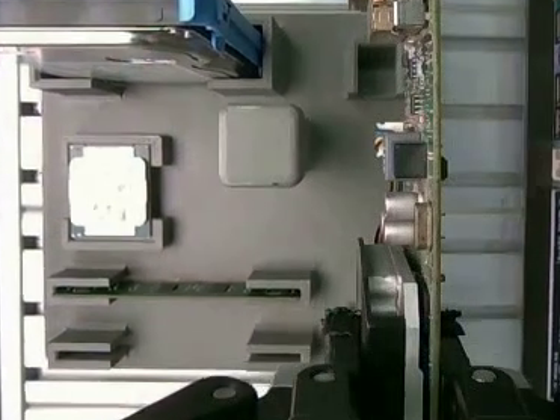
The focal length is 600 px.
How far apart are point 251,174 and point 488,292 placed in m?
0.200

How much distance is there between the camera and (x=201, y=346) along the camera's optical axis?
367mm

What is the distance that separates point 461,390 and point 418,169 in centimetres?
5.1

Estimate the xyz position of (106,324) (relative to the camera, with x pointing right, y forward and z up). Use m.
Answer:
(-0.100, 0.371, -0.066)

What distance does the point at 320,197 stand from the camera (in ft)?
1.139

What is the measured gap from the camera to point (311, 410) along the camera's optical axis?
0.098 metres

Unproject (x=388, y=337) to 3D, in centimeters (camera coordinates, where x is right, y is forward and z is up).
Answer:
(2.2, 12.3, -2.6)

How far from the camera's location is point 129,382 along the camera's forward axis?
38.2cm

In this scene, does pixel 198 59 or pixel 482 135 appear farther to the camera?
pixel 482 135

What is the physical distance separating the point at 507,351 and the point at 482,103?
0.483ft

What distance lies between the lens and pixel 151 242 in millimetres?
350

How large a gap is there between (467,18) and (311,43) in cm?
9.2

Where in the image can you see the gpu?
(421,127)

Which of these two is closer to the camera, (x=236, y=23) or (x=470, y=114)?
(x=236, y=23)

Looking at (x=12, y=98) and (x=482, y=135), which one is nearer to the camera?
(x=482, y=135)

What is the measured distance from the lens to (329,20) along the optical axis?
1.094 ft

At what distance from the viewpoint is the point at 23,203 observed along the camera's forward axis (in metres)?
0.377

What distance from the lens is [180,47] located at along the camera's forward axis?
0.215 meters
